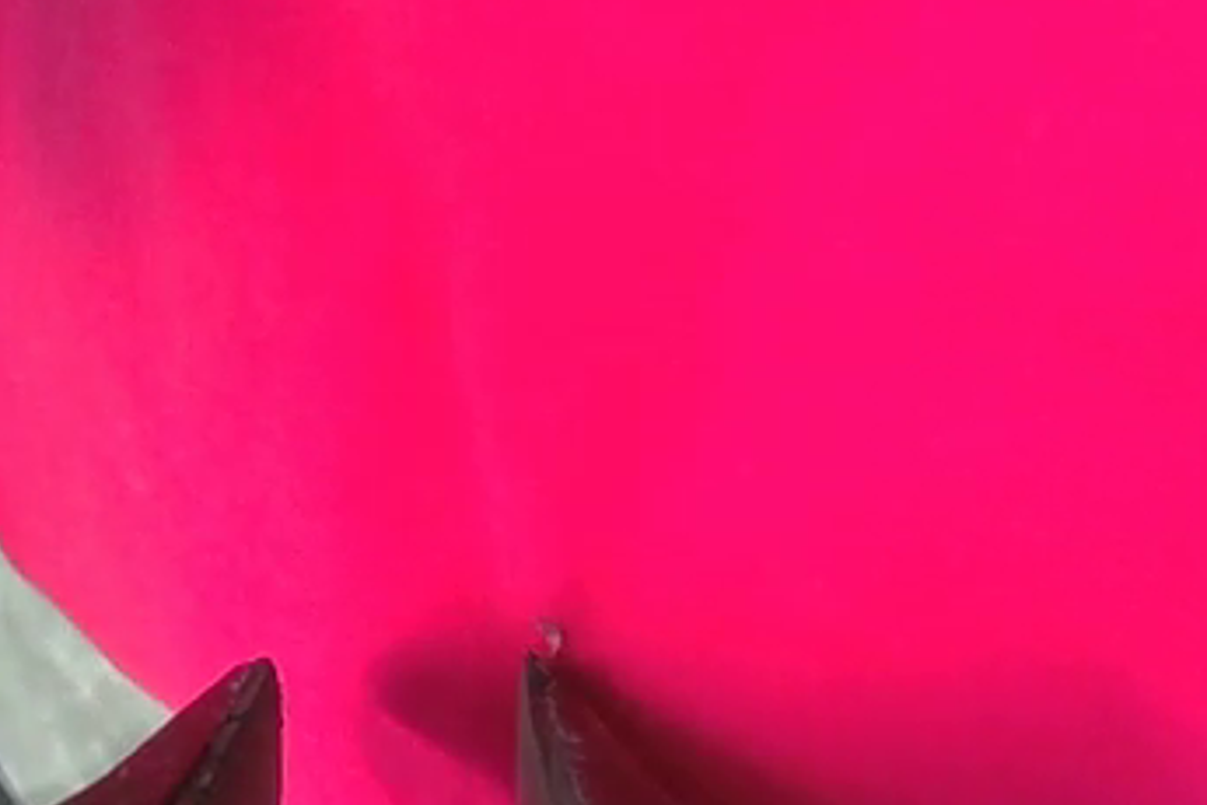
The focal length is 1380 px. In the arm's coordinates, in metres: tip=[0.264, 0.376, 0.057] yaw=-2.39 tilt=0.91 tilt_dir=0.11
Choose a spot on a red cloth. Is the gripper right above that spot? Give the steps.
Red cloth: pixel (855, 208)
Going straight down, the gripper lands at: (536, 632)
Offset right in the image ≈ 0.035 m
Offset up in the image ≈ 0.054 m
Image right, in the arm's axes = (cos(yaw), sin(yaw)) = (cos(-2.39), sin(-2.39)) = (-0.731, -0.683)
Image up, in the arm's axes = (-sin(yaw), cos(yaw)) = (0.683, -0.731)
Move = offset right × image right + offset up × image up = 0.035 × (-0.731, -0.683) + 0.054 × (0.683, -0.731) = (0.011, -0.063) m
Target = tip + move = (0.264, 0.376) + (0.011, -0.063) = (0.275, 0.313) m
Distance to move = √(0.011² + (-0.063)²) = 0.064 m
Lined up (within 0.02 m)? 0.064 ≥ 0.02, so no
